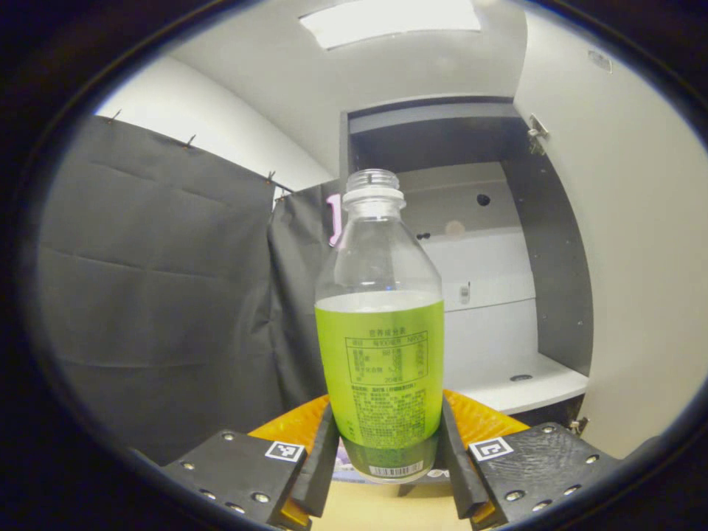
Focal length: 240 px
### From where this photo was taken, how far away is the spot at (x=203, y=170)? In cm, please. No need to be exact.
That's 91cm.

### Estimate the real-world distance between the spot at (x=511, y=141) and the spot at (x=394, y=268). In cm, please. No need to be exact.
Just about 62cm.

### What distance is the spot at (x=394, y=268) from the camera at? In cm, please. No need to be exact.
Somewhere near 9cm.

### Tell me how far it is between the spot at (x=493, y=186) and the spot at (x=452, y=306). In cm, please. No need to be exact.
Approximately 42cm.

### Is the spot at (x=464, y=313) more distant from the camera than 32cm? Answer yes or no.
yes

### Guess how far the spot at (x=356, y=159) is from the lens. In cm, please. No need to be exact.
It's 43cm away.

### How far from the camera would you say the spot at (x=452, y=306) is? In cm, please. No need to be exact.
I'd estimate 54cm.

